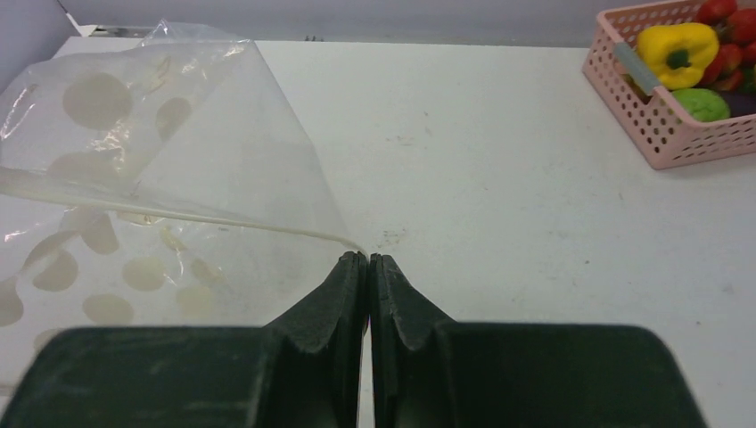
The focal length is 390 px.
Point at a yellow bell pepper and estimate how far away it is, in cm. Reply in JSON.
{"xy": [678, 48], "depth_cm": 41.3}
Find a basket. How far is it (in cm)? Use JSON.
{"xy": [678, 142], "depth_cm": 40.9}
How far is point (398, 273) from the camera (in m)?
0.118
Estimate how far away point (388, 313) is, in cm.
8.3
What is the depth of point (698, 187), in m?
0.439
